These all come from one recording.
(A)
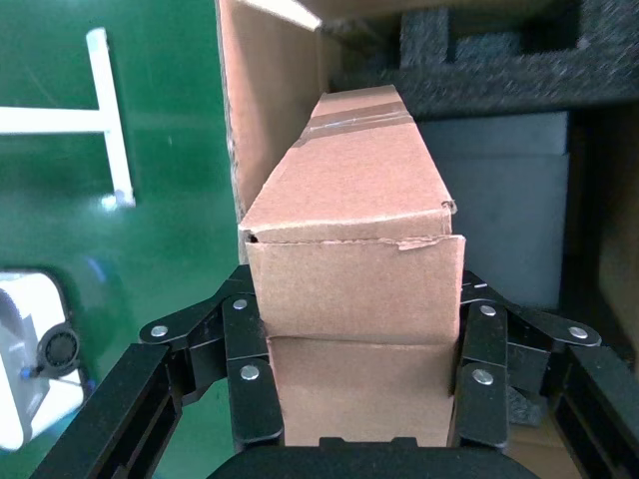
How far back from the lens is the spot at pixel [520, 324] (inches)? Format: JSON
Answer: {"estimate_in": 4.9}
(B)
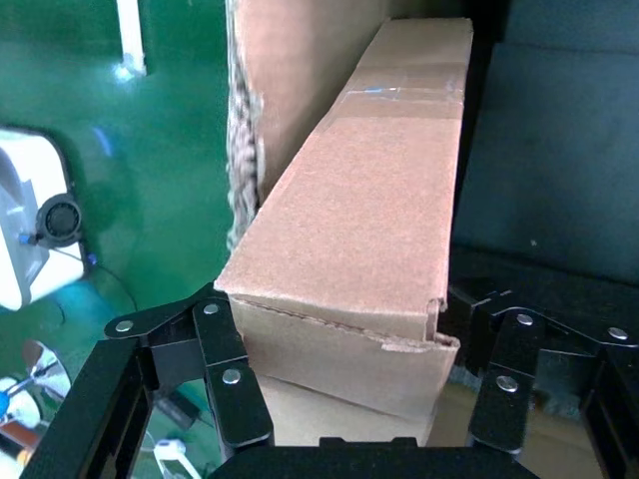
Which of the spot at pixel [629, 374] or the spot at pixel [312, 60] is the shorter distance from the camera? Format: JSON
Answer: {"estimate": "spot at pixel [629, 374]"}
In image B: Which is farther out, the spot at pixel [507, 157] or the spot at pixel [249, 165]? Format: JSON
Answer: {"estimate": "spot at pixel [507, 157]"}
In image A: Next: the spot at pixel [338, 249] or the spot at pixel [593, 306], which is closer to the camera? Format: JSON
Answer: {"estimate": "spot at pixel [338, 249]"}
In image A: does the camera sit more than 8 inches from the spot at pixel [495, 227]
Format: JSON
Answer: {"estimate": true}
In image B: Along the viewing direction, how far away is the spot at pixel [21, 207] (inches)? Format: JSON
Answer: {"estimate_in": 62.5}
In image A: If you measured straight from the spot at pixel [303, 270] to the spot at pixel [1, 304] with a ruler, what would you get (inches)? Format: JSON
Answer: {"estimate_in": 74.3}
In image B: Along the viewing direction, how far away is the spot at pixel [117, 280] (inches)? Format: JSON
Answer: {"estimate_in": 73.4}
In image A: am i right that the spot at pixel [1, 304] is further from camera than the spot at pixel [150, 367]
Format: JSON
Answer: {"estimate": true}
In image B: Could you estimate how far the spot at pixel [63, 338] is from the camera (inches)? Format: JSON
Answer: {"estimate_in": 83.8}
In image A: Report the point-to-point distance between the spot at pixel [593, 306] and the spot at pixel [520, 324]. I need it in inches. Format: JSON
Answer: {"estimate_in": 16.6}
